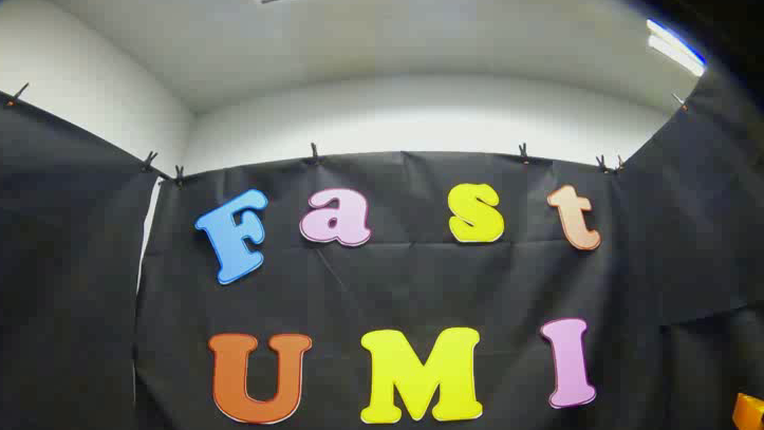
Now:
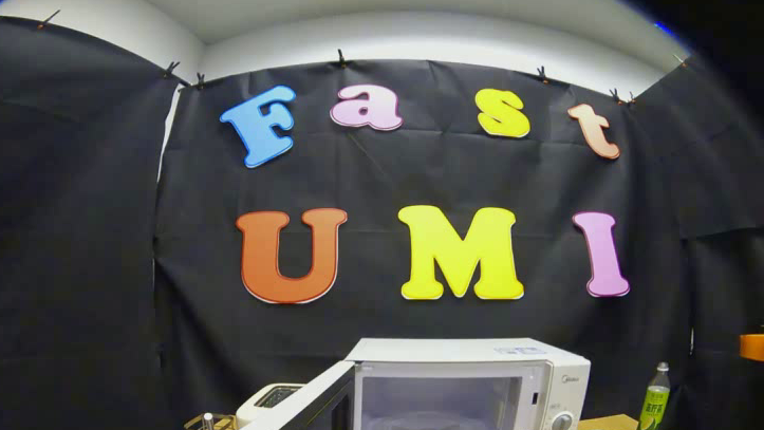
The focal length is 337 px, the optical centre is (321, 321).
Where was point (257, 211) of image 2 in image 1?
[227, 333]
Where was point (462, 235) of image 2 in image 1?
[423, 359]
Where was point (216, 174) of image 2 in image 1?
[192, 286]
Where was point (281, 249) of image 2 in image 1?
[249, 373]
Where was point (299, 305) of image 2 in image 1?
[266, 426]
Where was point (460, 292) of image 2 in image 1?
[418, 415]
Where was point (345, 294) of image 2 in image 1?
[307, 417]
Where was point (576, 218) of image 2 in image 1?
[544, 328]
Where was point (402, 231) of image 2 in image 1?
[364, 358]
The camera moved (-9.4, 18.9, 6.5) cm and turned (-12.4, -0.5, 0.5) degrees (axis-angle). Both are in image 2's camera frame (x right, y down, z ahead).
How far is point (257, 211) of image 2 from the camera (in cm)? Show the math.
In image 1: (227, 333)
Lens distortion: too large to triangulate
Estimated depth ≈ 95.1 cm
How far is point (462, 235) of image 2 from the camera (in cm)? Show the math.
In image 1: (423, 359)
Lens distortion: too large to triangulate
Estimated depth ≈ 86.4 cm
